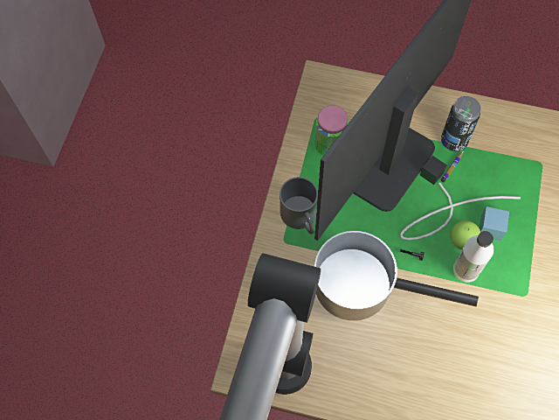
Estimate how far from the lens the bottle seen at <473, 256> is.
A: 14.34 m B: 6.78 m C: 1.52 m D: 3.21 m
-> C
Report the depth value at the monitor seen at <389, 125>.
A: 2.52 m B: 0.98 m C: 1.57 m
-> C
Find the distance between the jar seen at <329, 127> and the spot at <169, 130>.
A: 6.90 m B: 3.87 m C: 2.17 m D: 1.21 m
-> D
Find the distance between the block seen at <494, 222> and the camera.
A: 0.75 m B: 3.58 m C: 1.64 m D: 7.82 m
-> C
